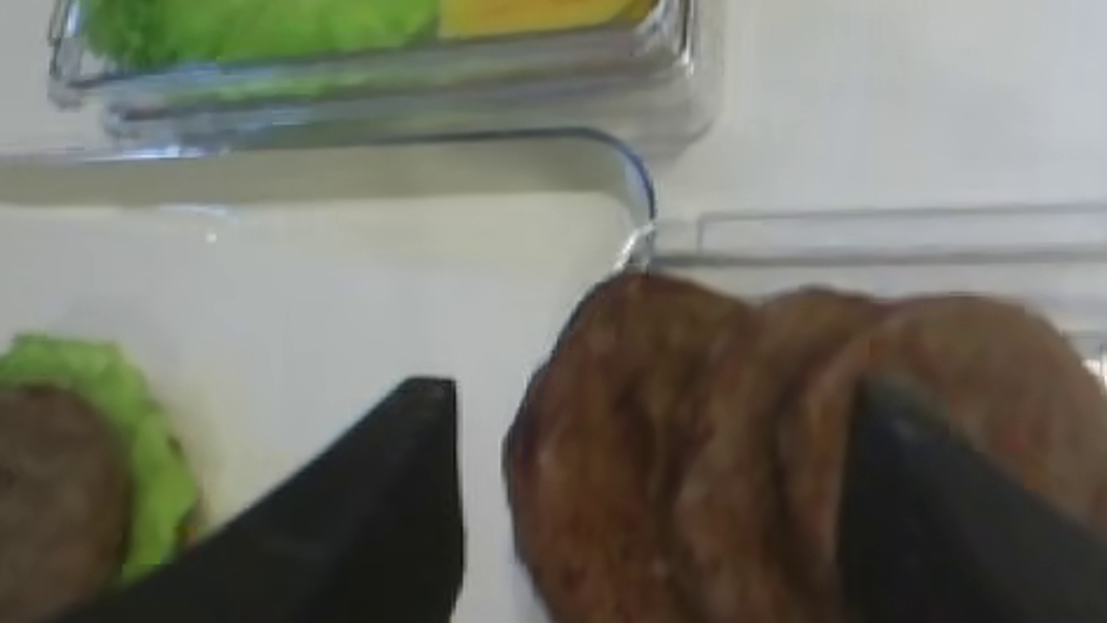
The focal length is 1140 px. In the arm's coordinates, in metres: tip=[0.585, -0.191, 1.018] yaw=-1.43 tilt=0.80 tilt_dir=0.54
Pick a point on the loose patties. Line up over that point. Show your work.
Loose patties: pixel (816, 476)
Spot straight below the gripper: (925, 565)
Error right in the image ~ -0.013 m
Error up in the image ~ 0.016 m
Image right, in the arm's axes = (cos(yaw), sin(yaw)) = (cos(-1.43), sin(-1.43)) = (0.140, -0.990)
Image up, in the arm's axes = (-sin(yaw), cos(yaw)) = (0.990, 0.140)
Move = error right * image right + error up * image up = -0.013 * (0.140, -0.990) + 0.016 * (0.990, 0.140) = (0.014, 0.015) m
Target = tip + move = (0.585, -0.191) + (0.014, 0.015) = (0.599, -0.176) m
Length of the move = sqrt(0.014**2 + 0.015**2) = 0.021 m
Lined up before the move (within 0.02 m)? 0.021 >= 0.02, so no
